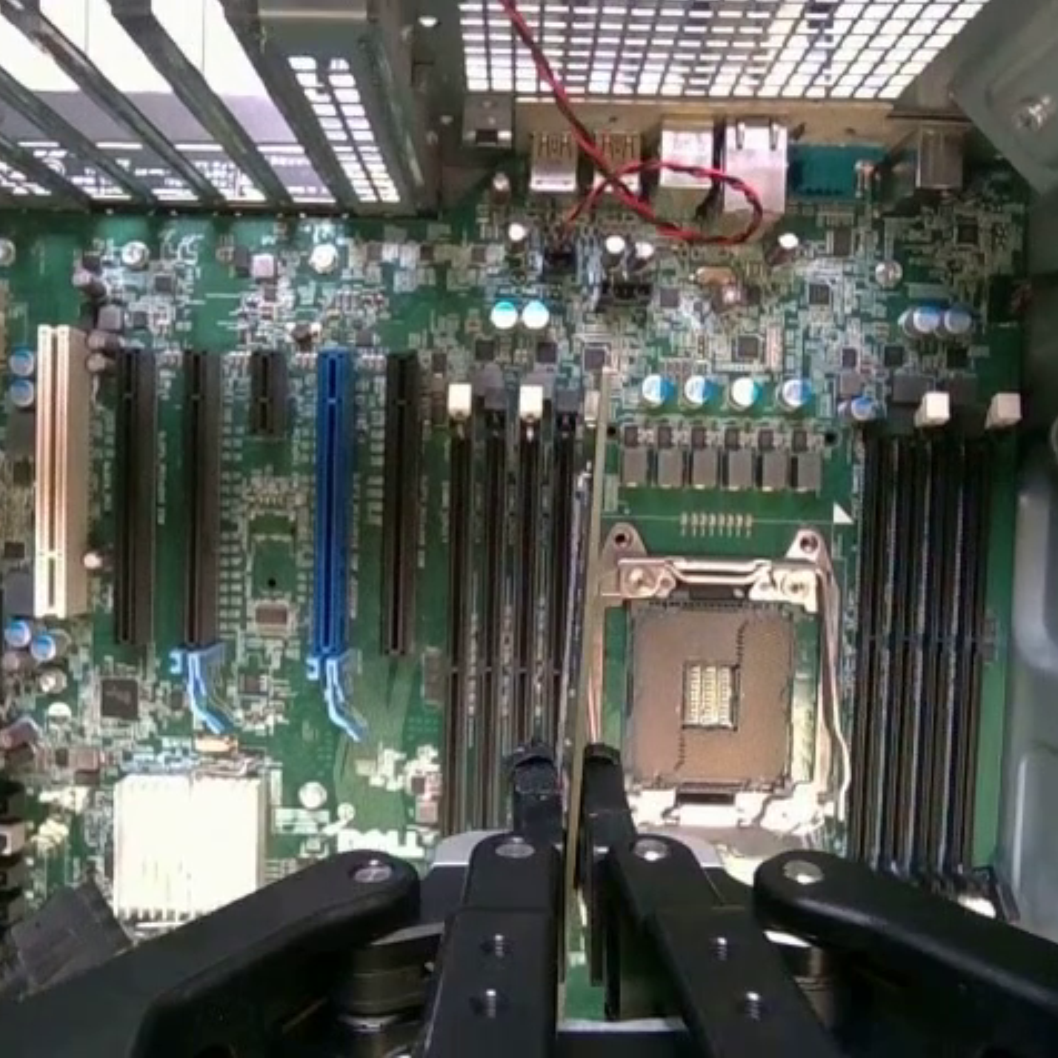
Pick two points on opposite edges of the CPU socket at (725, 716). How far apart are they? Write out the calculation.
Real span ≈ 8.3 cm
Endpoints: (717, 558), (731, 829)
Span in the image = √((731 - 717)² + (829 - 558)²) = 271 px
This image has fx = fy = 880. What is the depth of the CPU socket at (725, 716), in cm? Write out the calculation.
Depth = focal length × real span / span in the image = 880 × 8.3 / 271 = 27.0 cm
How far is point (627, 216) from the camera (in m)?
0.263
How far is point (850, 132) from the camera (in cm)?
24.2
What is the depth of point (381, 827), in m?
0.271
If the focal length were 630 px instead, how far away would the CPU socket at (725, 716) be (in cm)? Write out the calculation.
Depth = focal length × real span / span in the image = 630 × 8.3 / 271 = 19.3 cm
